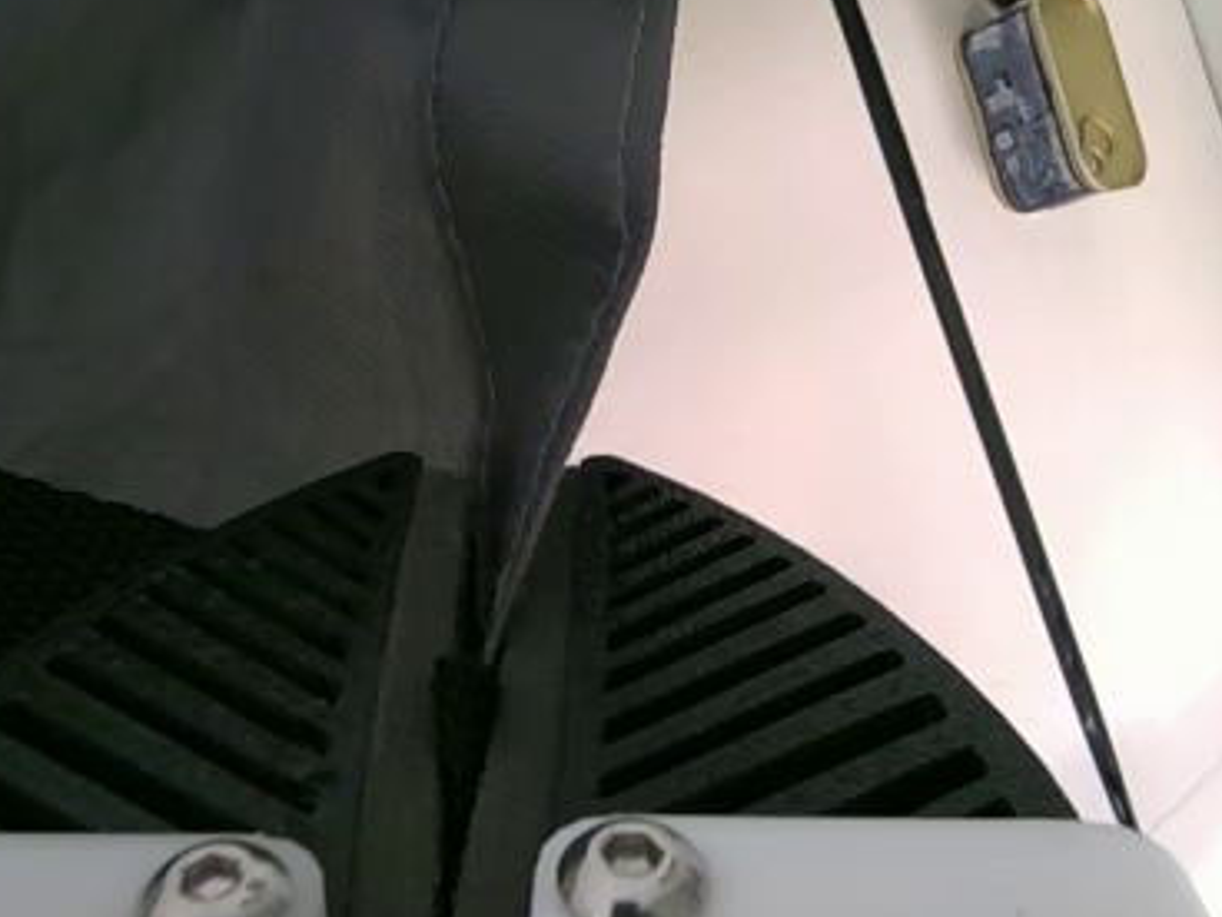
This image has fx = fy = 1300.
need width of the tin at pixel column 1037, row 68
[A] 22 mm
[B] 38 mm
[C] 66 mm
C
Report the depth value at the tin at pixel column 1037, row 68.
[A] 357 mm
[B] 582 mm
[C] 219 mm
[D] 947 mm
B
